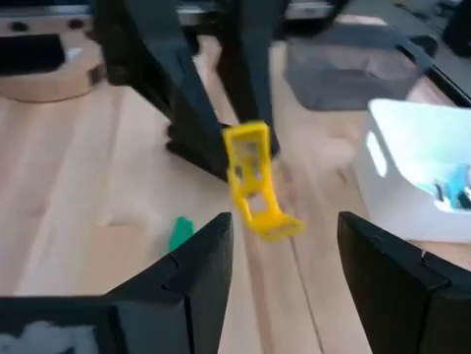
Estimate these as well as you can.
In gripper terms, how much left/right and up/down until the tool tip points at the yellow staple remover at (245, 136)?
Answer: 1.7 centimeters left and 2.6 centimeters up to line up with the yellow staple remover.
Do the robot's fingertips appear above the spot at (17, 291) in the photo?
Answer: Yes.
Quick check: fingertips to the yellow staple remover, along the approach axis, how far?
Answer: 3.2 centimeters ahead.
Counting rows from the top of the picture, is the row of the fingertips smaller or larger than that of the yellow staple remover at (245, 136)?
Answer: The row number is larger for the fingertips.
